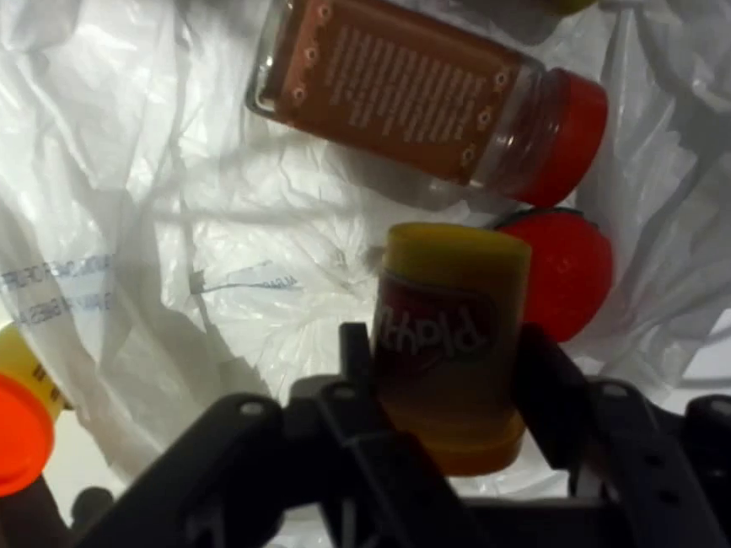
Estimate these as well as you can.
> Find the distance between the cylindrical yellow-and-orange plastic tub at pixel column 451, row 350 and the camera.
A: 4 centimetres B: 15 centimetres C: 6 centimetres D: 10 centimetres
B
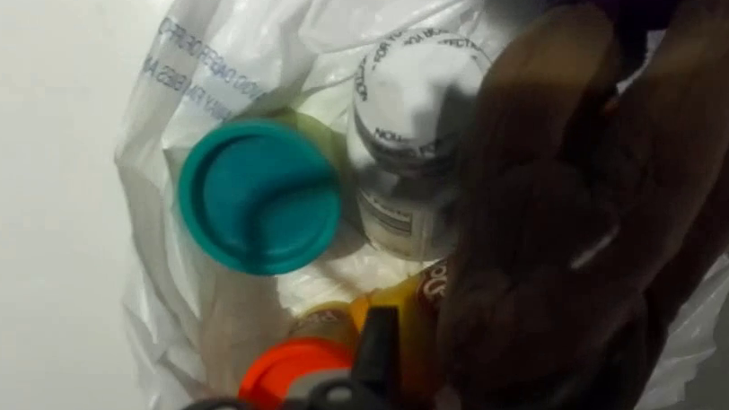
> Find the distance between the brown toy at pixel column 536, row 229 and the camera.
A: 9 centimetres B: 5 centimetres C: 25 centimetres D: 15 centimetres
D
